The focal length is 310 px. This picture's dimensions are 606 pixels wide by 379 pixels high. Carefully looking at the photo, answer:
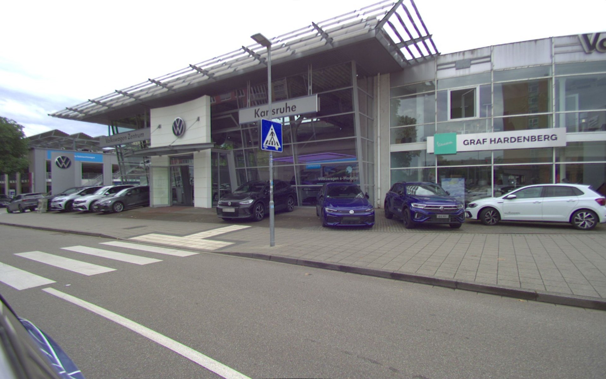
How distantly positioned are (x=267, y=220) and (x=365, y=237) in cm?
547

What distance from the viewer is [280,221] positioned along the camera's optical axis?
12535mm

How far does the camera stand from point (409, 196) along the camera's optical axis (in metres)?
10.7

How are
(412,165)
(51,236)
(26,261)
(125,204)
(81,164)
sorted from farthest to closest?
1. (81,164)
2. (125,204)
3. (412,165)
4. (51,236)
5. (26,261)

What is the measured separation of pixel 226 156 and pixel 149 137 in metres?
6.40

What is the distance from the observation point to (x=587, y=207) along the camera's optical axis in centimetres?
984

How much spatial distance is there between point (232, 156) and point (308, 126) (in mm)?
14770

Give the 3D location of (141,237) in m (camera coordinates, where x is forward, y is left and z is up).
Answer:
(10.50, 5.22, -1.58)

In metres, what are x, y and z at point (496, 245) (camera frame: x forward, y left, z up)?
(7.44, -4.69, -1.32)

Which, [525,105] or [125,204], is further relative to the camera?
[125,204]

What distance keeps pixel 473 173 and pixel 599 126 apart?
12.2 metres

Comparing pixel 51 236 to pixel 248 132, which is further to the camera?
pixel 248 132

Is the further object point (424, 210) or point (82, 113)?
point (82, 113)

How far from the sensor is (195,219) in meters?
14.6

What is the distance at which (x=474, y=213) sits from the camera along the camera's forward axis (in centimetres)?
1140

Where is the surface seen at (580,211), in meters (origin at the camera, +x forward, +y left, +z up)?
(9.77, -8.75, -0.69)

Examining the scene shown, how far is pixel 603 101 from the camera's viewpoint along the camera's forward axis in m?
15.9

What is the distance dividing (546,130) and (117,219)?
20.4m

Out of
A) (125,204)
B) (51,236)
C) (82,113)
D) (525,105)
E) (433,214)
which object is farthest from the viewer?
(82,113)

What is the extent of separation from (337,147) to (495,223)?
90.4 ft

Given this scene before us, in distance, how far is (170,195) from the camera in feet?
64.7

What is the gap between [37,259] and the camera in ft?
23.7

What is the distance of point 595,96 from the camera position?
16.1 m
